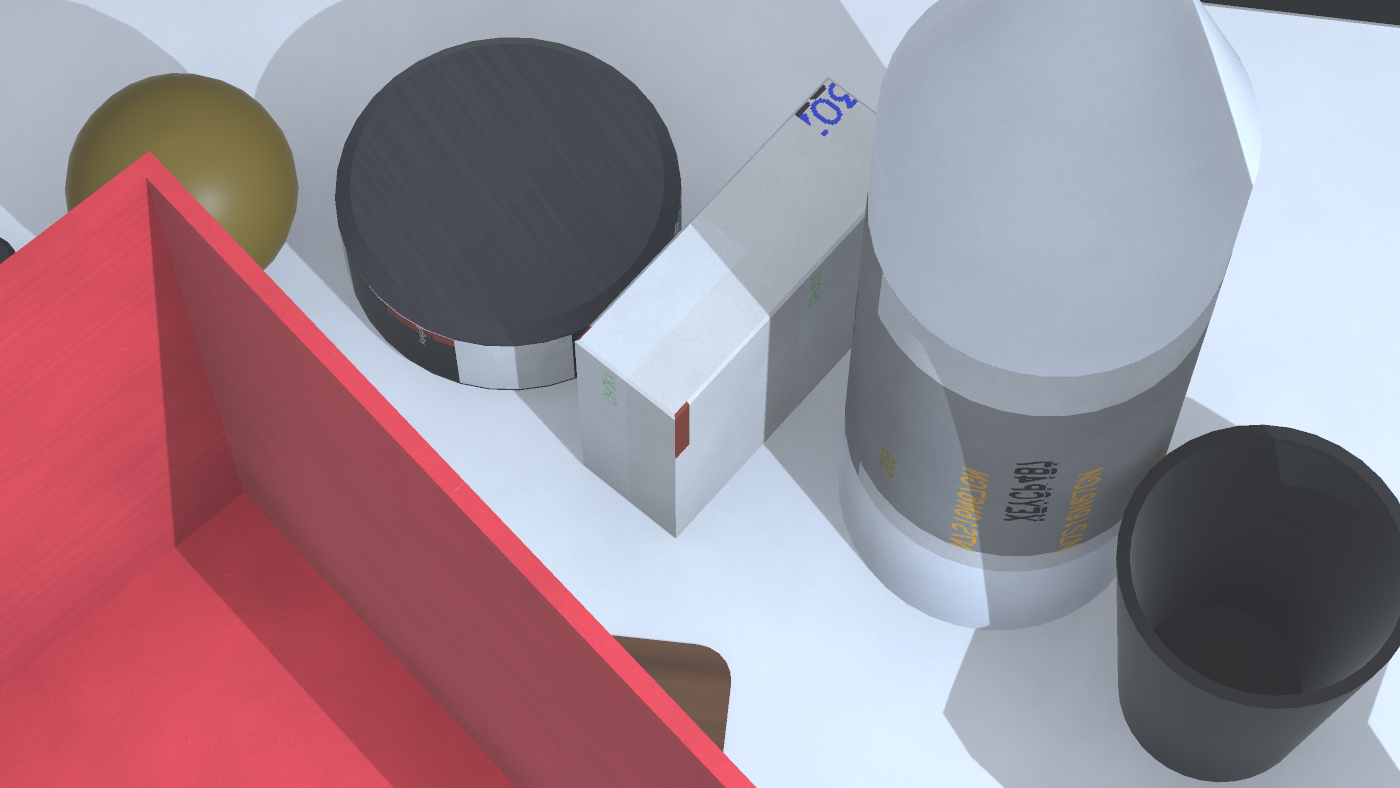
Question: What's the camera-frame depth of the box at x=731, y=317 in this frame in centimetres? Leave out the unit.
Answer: 78.7

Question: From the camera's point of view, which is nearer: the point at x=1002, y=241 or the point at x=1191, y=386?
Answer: point at x=1002, y=241

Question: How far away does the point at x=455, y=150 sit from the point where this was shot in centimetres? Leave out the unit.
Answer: 84.9

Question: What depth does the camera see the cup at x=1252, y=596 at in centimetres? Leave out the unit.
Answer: 82.7

